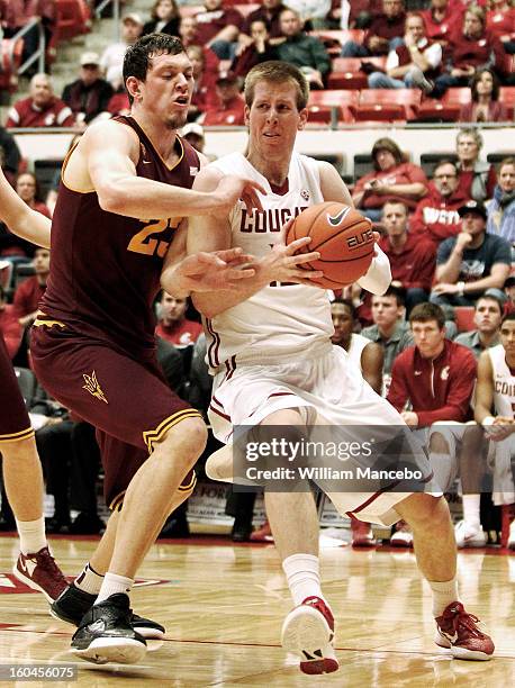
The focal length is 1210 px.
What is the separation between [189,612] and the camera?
5.02 meters

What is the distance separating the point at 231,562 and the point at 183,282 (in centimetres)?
365

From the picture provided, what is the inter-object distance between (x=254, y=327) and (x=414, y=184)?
7.04 metres

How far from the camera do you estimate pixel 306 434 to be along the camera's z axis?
3883mm

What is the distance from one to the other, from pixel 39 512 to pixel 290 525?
1.72 metres

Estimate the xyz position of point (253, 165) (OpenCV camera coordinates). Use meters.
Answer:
(-0.01, -0.61, 4.14)

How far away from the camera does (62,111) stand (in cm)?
1366

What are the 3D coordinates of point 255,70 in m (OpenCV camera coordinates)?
(-0.01, -0.92, 4.05)

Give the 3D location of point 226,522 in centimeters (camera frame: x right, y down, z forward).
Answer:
(-24, 137, 934)

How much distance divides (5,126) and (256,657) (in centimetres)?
1127

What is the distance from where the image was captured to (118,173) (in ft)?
12.5

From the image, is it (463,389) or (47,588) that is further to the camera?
(463,389)

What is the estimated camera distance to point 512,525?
795cm

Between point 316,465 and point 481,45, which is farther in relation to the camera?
point 481,45

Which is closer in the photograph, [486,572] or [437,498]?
[437,498]

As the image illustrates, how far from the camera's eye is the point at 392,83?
12.9 metres

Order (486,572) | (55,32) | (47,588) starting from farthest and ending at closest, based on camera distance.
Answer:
(55,32)
(486,572)
(47,588)

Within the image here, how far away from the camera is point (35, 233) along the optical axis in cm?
492

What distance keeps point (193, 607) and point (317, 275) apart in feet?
6.67

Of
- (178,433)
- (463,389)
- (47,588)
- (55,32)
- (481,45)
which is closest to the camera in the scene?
(178,433)

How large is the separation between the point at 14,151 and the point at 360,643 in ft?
30.3

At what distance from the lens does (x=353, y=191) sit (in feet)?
36.6

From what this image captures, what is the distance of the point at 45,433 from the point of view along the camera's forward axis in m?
9.16
